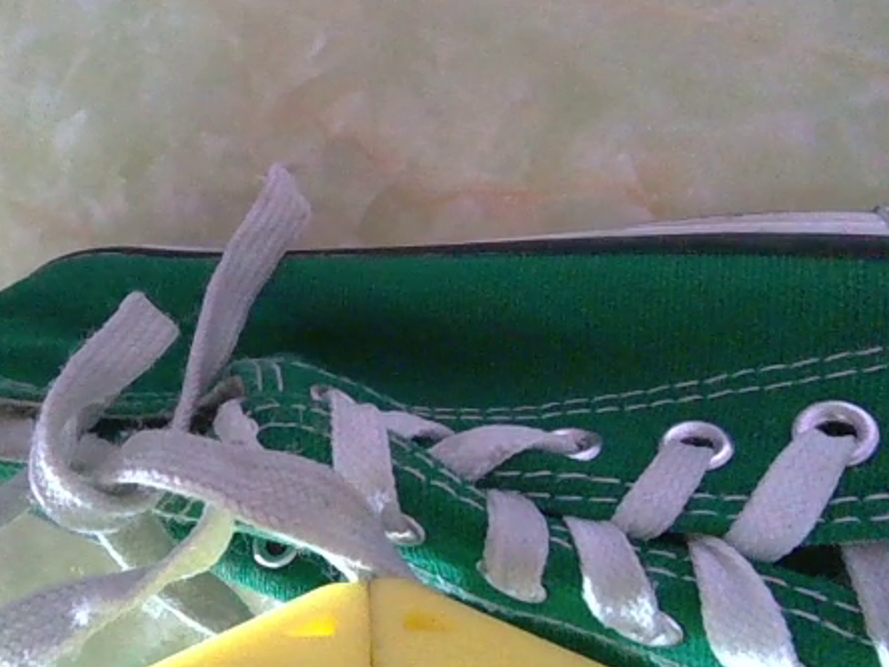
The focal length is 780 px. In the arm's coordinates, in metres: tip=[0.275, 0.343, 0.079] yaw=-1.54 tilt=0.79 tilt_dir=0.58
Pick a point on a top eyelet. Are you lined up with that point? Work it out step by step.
Top eyelet: pixel (823, 415)
Going straight down, the gripper lands at: (530, 568)
Error right in the picture ≈ 0.051 m
Error up in the picture ≈ 0.023 m
Picture right, in the arm's axes = (cos(yaw), sin(yaw)) = (cos(-1.54), sin(-1.54)) = (0.031, -1.000)
Picture up, in the arm's axes = (-sin(yaw), cos(yaw)) = (1.000, 0.031)
Move = error right × picture right + error up × picture up = 0.051 × (0.031, -1.000) + 0.023 × (1.000, 0.031) = (0.025, -0.050) m
New position = tip + move = (0.275, 0.343) + (0.025, -0.050) = (0.300, 0.293) m
Distance to move = √(0.025² + (-0.050)²) = 0.056 m
Lined up (within 0.02 m)? 0.056 ≥ 0.02, so no
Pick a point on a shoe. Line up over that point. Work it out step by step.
Shoe: pixel (685, 449)
Going straight down, the gripper lands at: (530, 568)
Error right in the picture ≈ 0.034 m
Error up in the picture ≈ 0.019 m
Picture right, in the arm's axes = (cos(yaw), sin(yaw)) = (cos(-1.54), sin(-1.54)) = (0.031, -1.000)
Picture up, in the arm's axes = (-sin(yaw), cos(yaw)) = (1.000, 0.031)
Move = error right × picture right + error up × picture up = 0.034 × (0.031, -1.000) + 0.019 × (1.000, 0.031) = (0.020, -0.033) m
New position = tip + move = (0.275, 0.343) + (0.020, -0.033) = (0.295, 0.310) m
Distance to move = √(0.020² + (-0.033)²) = 0.039 m
Already lined up (within 0.02 m)? 0.039 ≥ 0.02, so no
